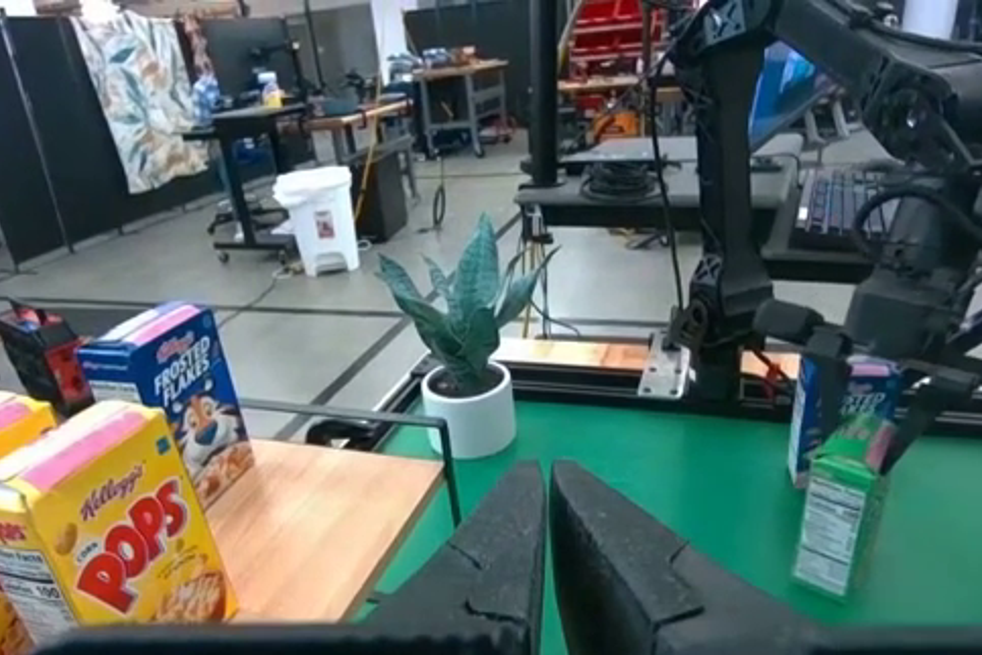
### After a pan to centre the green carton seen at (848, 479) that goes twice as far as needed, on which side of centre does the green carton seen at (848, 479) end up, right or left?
left

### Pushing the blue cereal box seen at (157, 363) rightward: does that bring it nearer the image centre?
yes

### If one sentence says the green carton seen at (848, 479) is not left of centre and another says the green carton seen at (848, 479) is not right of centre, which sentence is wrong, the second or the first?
the second

